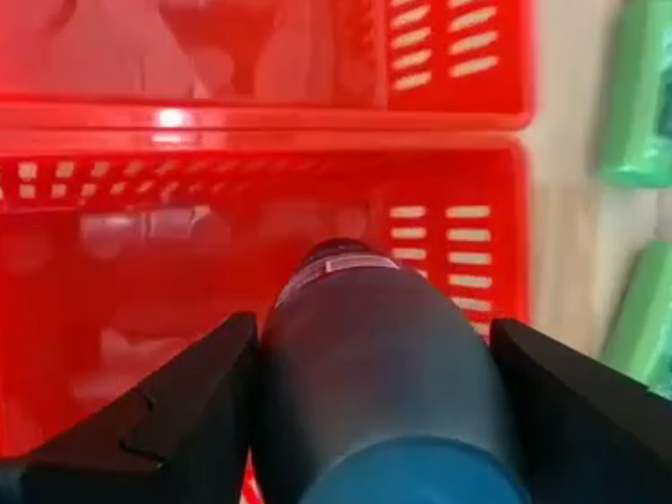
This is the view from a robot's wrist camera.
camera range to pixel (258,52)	195 mm.
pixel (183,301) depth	191 mm.
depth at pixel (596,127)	274 mm.
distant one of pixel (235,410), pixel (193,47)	Pixel (193,47).
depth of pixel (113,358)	183 mm.
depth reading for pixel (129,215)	182 mm.
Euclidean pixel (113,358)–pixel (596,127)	233 mm.
